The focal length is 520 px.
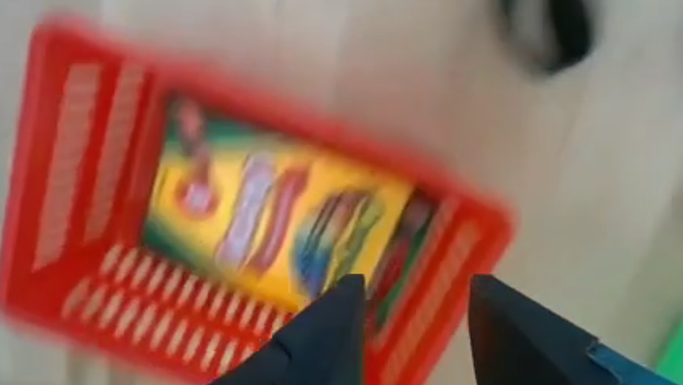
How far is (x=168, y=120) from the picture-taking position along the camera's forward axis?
0.211 metres

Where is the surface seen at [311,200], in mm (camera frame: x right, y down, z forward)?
(-12, 3, 213)

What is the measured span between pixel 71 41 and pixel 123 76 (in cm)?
3.8

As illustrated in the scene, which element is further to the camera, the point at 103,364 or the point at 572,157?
the point at 103,364

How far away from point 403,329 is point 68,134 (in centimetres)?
14.0

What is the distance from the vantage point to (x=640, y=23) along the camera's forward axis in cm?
18.5

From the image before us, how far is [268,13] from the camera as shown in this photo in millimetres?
199

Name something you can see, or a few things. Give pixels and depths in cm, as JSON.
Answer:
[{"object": "yellow box", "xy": [276, 219], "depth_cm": 21.5}, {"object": "red tray", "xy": [89, 235], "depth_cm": 21.6}]

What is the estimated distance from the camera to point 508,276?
0.743 feet

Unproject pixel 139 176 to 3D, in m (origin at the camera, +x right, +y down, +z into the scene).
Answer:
(-0.083, -0.007, 0.219)

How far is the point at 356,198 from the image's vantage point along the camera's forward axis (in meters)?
0.212

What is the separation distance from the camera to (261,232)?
21.8 cm

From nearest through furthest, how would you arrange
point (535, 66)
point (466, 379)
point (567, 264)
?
point (535, 66) → point (567, 264) → point (466, 379)

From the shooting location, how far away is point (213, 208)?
0.217m

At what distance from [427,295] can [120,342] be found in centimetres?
11.8

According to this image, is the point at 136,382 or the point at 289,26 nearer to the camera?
the point at 289,26

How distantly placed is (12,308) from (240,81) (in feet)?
0.382

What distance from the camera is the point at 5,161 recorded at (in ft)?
0.768
